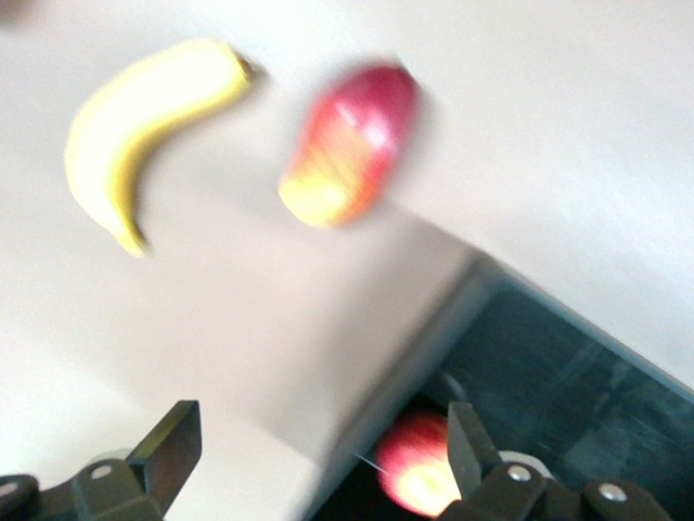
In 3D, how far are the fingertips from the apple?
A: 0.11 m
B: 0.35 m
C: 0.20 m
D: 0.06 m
C
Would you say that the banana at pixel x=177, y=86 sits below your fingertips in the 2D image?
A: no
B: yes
A
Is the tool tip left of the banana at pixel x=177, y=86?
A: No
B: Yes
A
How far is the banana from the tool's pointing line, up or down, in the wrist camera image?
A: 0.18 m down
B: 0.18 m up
B
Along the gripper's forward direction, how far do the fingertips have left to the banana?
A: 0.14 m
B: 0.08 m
A
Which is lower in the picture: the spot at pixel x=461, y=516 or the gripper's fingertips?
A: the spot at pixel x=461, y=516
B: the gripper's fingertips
A
